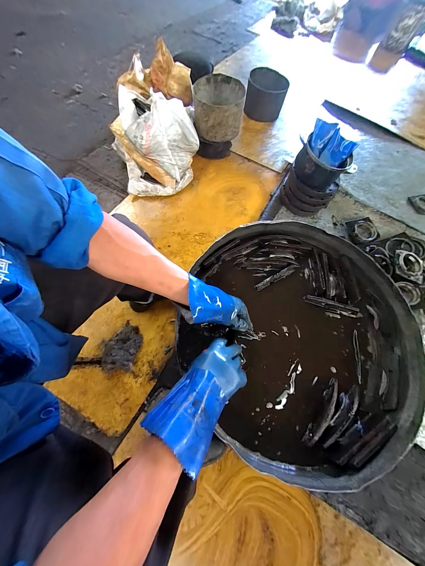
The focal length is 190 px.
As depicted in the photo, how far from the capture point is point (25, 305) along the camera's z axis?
0.235 metres

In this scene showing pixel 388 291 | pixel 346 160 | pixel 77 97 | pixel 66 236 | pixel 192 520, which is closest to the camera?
pixel 66 236

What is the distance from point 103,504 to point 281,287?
51.6 cm

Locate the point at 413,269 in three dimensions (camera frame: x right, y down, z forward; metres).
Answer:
(0.943, -0.065, 0.916)

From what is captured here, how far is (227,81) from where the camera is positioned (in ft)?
3.444

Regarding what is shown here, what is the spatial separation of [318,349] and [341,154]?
91.1 cm

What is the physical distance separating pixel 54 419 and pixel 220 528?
68.2 cm

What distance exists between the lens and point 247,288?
0.543 meters

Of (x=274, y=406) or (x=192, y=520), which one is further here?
(x=192, y=520)

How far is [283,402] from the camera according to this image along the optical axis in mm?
437

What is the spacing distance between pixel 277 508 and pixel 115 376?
0.707 m

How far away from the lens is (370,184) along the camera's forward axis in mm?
1213

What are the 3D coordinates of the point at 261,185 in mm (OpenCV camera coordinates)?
(302, -599, 1197)

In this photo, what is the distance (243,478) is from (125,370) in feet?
1.826

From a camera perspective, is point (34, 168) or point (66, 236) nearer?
point (34, 168)

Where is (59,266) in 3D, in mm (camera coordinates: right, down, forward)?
(-239, -25, 305)

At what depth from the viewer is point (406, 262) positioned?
36.44 inches

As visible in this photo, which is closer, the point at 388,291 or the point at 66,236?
the point at 66,236

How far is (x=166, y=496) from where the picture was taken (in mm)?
237

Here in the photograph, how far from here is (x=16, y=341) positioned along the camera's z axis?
0.198 m

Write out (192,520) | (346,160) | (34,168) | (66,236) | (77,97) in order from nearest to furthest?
(34,168) < (66,236) < (192,520) < (346,160) < (77,97)

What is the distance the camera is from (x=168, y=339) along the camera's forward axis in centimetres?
81.3

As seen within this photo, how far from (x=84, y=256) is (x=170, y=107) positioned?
3.567 ft
